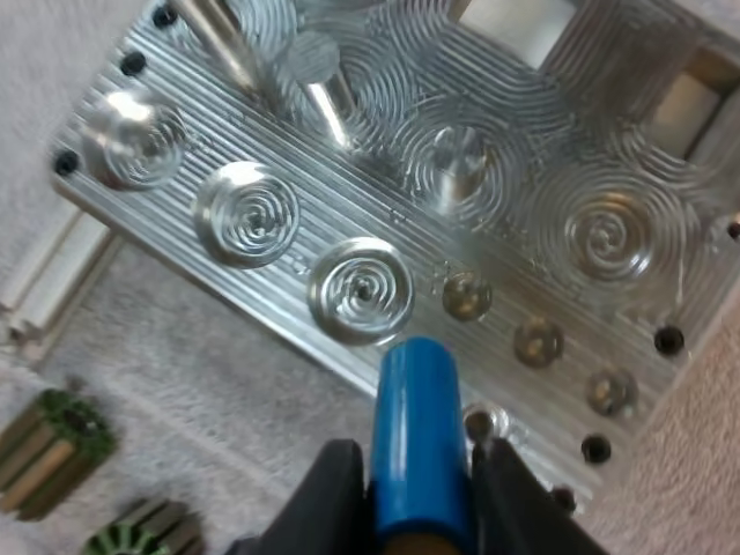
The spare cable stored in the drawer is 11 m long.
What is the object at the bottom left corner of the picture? A green and tan ridged cylinder
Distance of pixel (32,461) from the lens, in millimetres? Around 290 mm
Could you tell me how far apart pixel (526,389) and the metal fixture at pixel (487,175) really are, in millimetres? Around 82 mm
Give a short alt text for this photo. Gripper holding a part by a machined metal plate
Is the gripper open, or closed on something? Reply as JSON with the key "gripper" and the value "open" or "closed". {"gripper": "closed"}
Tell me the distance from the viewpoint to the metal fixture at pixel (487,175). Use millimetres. Around 269 mm
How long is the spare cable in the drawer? The spare cable is 11 m long.
